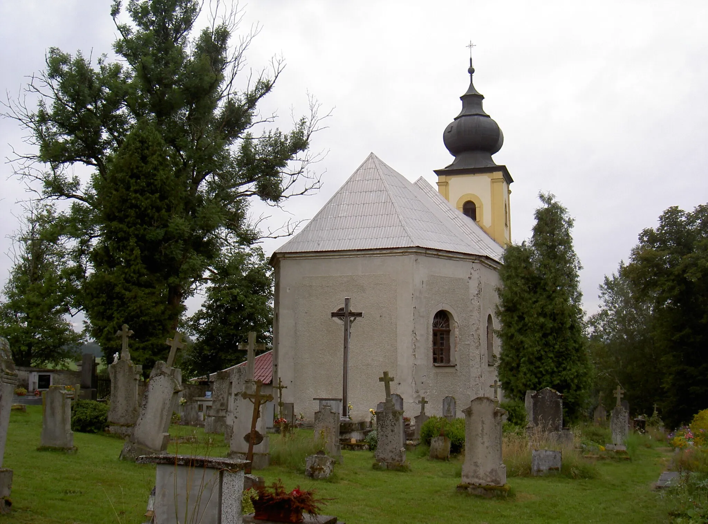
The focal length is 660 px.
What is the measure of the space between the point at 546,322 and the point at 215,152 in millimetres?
11585

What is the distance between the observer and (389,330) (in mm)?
18250

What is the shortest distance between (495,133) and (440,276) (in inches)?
545

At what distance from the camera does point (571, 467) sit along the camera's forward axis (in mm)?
11164

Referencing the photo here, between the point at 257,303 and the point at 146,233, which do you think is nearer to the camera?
the point at 146,233

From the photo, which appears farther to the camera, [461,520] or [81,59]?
[81,59]

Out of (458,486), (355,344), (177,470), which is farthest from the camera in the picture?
(355,344)

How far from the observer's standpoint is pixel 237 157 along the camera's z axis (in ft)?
75.4

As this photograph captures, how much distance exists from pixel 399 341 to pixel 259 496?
12.5 m

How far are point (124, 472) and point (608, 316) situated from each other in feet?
129

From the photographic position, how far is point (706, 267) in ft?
73.4

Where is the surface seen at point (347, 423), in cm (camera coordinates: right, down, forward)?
(-15, 353, 1445)

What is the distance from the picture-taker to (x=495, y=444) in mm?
9273

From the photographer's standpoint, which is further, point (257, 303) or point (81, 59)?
point (257, 303)

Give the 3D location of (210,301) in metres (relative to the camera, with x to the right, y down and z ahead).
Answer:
(-6.76, 1.83, 30.98)

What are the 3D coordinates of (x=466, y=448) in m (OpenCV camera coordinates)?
(1.60, 2.65, 9.39)

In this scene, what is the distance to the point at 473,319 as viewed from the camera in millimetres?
19328

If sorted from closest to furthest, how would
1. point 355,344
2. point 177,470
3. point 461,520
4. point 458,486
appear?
point 177,470 < point 461,520 < point 458,486 < point 355,344

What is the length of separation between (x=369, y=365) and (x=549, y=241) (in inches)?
254

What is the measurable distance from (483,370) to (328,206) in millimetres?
6890

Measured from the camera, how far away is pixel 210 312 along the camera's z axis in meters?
31.2

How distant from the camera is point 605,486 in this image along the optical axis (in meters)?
10.7

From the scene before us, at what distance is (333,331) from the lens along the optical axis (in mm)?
18719
